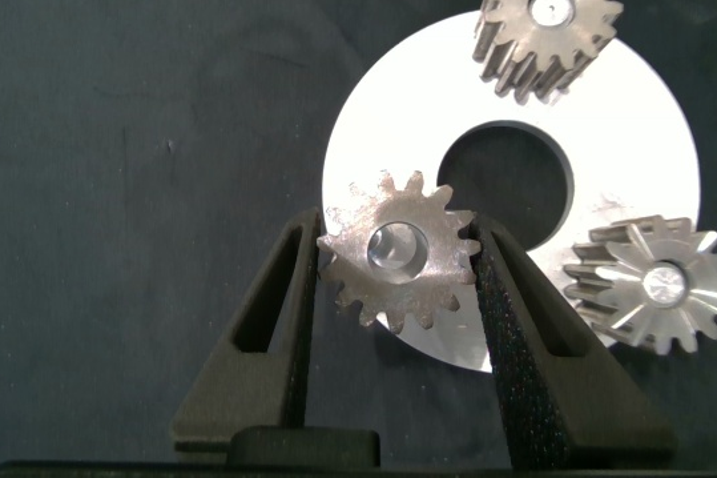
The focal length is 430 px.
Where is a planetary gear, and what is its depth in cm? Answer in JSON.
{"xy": [542, 36], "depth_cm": 13.3}
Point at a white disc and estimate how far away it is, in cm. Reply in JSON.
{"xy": [613, 125], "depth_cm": 16.2}
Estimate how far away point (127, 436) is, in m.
0.179
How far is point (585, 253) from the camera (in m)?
0.151
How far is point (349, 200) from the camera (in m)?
0.106
